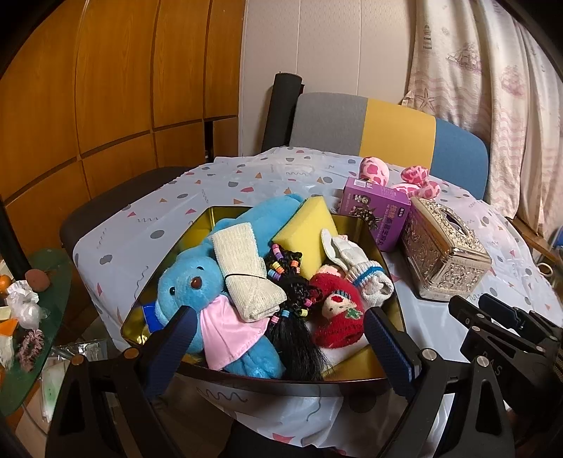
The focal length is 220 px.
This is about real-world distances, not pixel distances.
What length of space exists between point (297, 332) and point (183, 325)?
130 mm

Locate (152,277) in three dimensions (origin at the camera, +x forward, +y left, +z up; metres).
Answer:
(0.227, 0.153, -0.037)

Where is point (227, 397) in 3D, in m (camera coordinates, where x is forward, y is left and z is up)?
(0.184, 0.056, -0.160)

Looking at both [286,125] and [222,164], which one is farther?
[286,125]

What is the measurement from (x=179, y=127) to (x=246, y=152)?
2.173 feet

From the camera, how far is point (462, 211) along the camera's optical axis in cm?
54.7

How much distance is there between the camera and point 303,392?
6.35 inches

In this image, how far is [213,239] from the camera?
231mm

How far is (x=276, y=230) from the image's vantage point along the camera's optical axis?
27.4 centimetres

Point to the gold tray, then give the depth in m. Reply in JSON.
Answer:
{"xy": [352, 222], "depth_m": 0.360}

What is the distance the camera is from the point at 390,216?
33.2 centimetres

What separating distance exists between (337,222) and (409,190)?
22.1 cm

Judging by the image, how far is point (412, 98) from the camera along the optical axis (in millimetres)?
861

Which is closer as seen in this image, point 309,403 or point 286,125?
point 309,403

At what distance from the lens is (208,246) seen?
0.899 ft

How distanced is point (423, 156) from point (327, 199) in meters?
0.743

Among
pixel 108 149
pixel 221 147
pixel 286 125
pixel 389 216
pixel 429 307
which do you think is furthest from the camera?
pixel 221 147

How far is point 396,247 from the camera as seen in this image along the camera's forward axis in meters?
0.373
